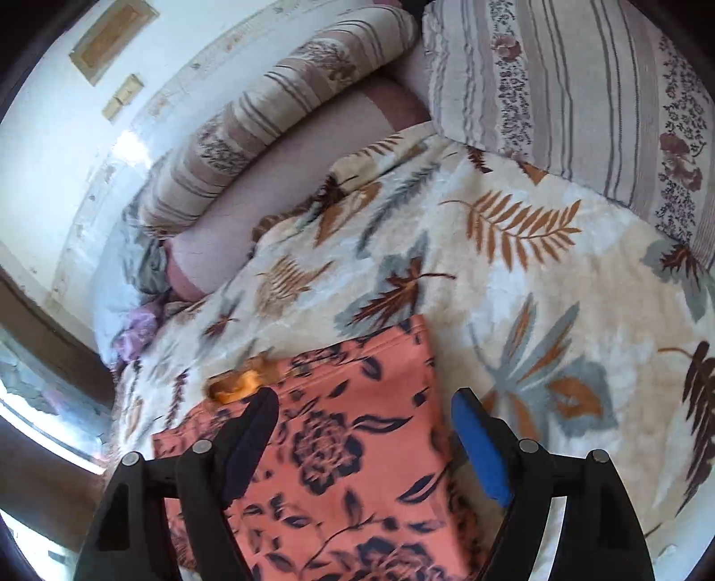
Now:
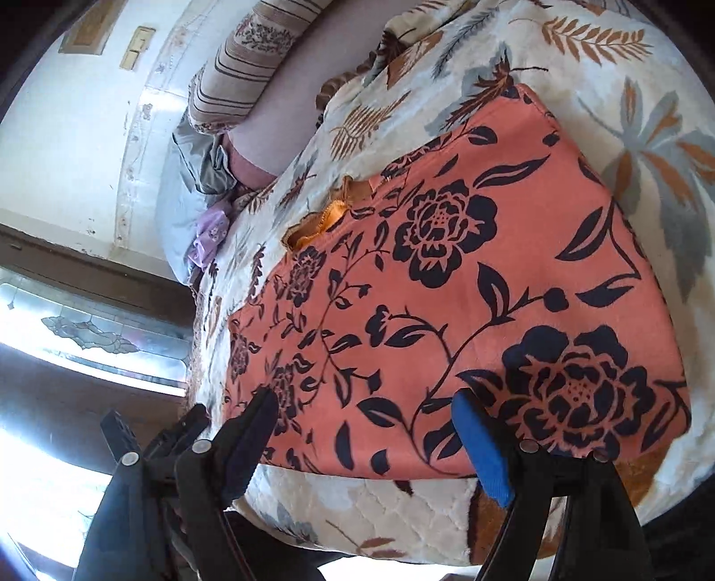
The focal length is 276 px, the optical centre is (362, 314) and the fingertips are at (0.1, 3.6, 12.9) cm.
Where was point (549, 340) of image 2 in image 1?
[383, 545]
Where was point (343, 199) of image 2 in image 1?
[257, 372]
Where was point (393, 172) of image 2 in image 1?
[300, 365]
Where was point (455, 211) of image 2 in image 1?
[335, 442]
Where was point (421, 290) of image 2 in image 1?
[307, 493]
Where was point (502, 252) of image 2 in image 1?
[362, 483]
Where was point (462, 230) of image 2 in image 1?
[338, 459]
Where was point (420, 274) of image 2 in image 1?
[306, 482]
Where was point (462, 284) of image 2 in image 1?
[334, 498]
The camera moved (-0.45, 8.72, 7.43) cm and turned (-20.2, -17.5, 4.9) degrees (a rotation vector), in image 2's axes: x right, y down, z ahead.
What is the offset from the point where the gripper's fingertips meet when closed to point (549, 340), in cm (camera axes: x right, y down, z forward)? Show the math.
In image 1: (383, 545)
Lens distortion: too large to triangulate
Depth by eye ≈ 9.6 cm
Right of the camera ≈ 7.9 cm
Down from the camera ≈ 1.1 cm
Offset = (right, down, depth) - fingertips = (7.9, 1.1, 9.6) - (0.1, 3.6, 12.9) = (7.8, -2.5, -3.3) cm
Between the fingers? no
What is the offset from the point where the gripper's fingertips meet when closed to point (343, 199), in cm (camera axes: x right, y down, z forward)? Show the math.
In image 1: (257, 372)
Lens distortion: too large to triangulate
Depth by eye ≈ 28.7 cm
Right of the camera ≈ -2.1 cm
Down from the camera ≈ -12.7 cm
Offset = (right, down, depth) - fingertips = (-2.1, -12.7, 28.7) - (0.1, 3.6, 12.9) = (-2.2, -16.3, 15.8) cm
Between the fingers? no
